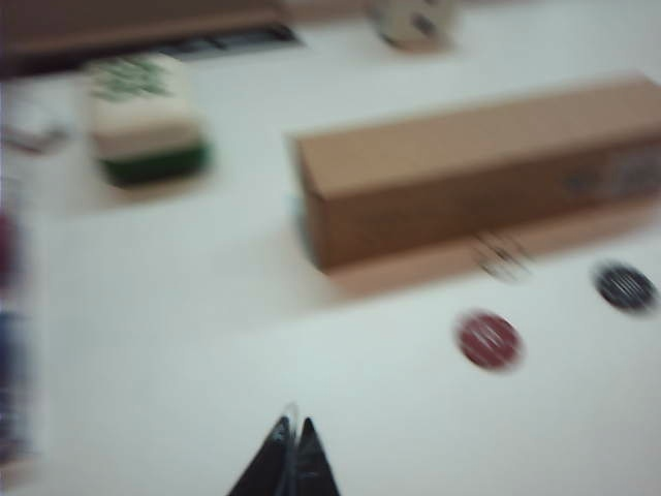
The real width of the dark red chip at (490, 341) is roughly 40 mm.
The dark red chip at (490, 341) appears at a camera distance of 293 mm.
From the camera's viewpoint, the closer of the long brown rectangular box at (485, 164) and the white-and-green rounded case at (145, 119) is the long brown rectangular box.
